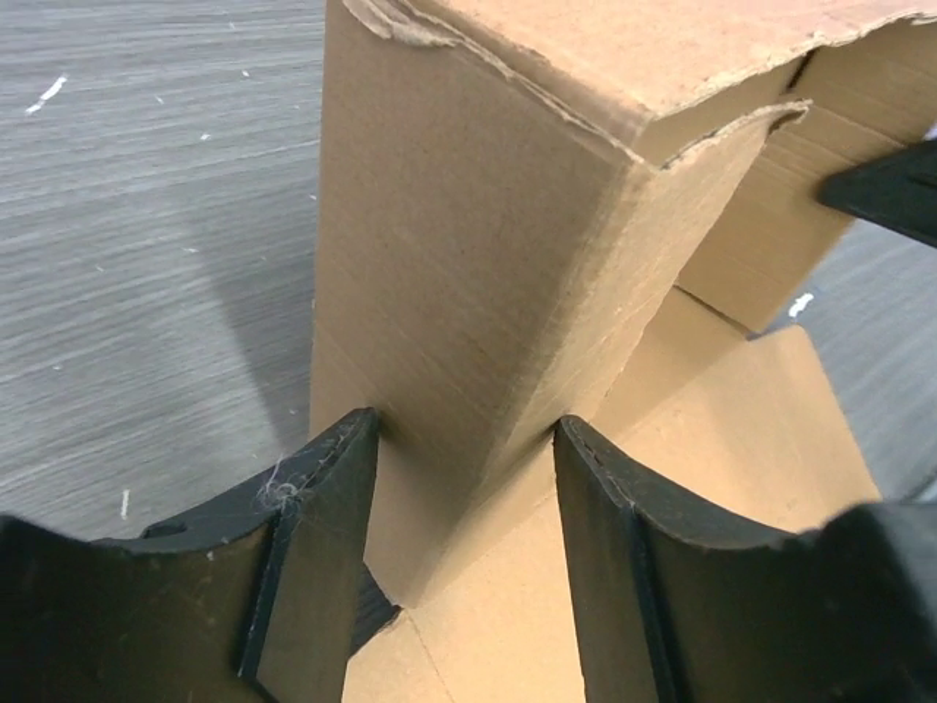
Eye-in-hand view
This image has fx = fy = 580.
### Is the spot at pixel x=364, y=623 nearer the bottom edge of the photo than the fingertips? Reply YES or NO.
YES.

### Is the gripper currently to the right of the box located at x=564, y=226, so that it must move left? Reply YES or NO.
NO.

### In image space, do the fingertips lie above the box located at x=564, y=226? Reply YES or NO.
NO.

